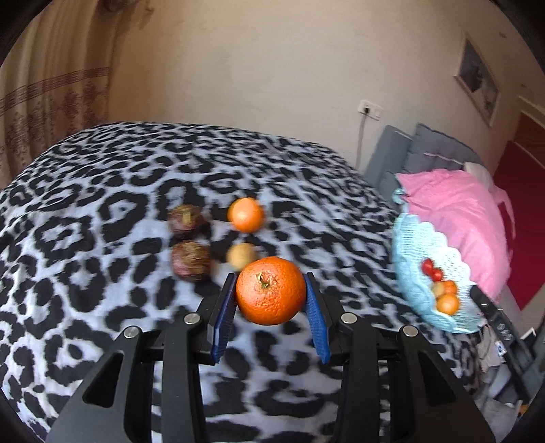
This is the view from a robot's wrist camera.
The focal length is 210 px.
What distance is there between the spot at pixel (218,157) and the spot at pixel (330,337) in meters? Roughly is fine. Format: JSON

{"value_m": 0.34}

Depth estimate for the spot at pixel (94,262), please. (in meters) Roughly is fine. Format: JSON

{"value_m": 0.15}

Tell me the distance from the viewpoint to the spot at pixel (369,286). (in meters) Roughly is fine. Format: JSON

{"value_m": 0.23}

Nearer to camera: the spot at pixel (327,48), or the spot at pixel (218,157)? Format: JSON

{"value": "spot at pixel (218,157)"}

How far into the scene is the spot at pixel (314,373), counting from the camera in meters? Roughly is fine. Format: JSON

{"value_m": 0.14}

For this image, is the spot at pixel (330,337) less than 0.1 meters away from the camera? Format: JSON

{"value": true}

